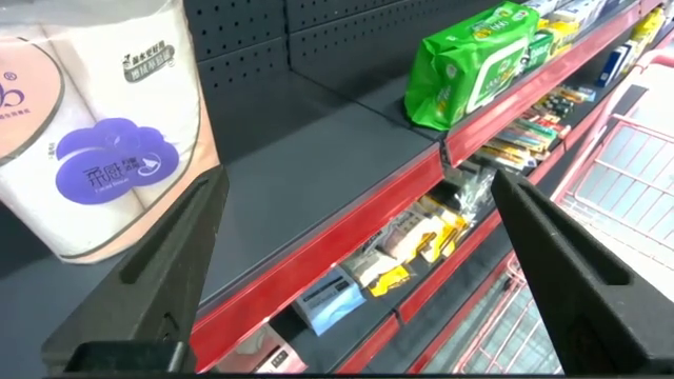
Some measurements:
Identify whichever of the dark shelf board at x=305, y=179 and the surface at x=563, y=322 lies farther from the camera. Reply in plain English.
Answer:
Of the two, the dark shelf board at x=305, y=179 and the surface at x=563, y=322, the farther is the dark shelf board at x=305, y=179.
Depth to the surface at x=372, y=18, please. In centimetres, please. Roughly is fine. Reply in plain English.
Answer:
The distance from the camera to the surface at x=372, y=18 is 66 cm.
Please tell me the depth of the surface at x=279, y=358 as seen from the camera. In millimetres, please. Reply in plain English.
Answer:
In this image, the depth of the surface at x=279, y=358 is roughly 593 mm.
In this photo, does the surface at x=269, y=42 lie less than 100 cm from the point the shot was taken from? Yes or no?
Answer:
Yes
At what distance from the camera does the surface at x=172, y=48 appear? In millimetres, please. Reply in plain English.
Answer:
The surface at x=172, y=48 sits 234 mm from the camera.
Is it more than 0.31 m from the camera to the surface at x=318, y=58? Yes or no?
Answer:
Yes
